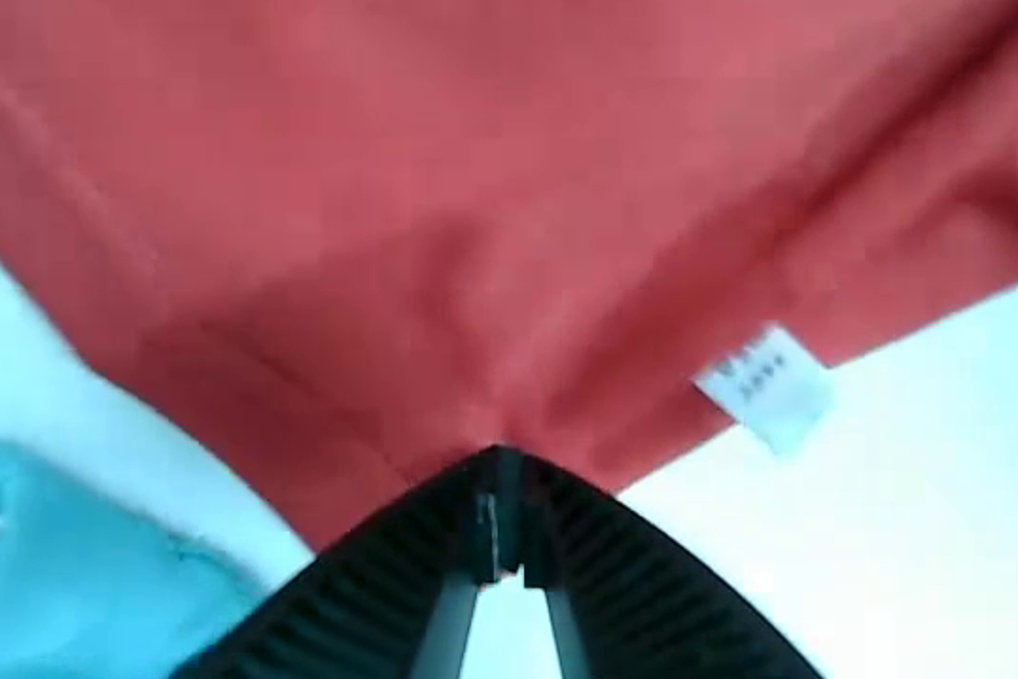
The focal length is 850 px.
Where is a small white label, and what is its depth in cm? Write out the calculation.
Pixel: (767, 384)
Opposite edges: (739, 422), (803, 348)
Span in pixels = sqrt((803 - 739)**2 + (422 - 348)**2) = 98 px
Actual span ~ 1.6 cm
Distance from the camera = focal length * actual span / span in pixels = 850 * 1.6 / 98 = 13.9 cm
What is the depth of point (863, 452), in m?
0.144
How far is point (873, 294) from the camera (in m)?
0.130
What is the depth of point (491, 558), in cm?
12.0
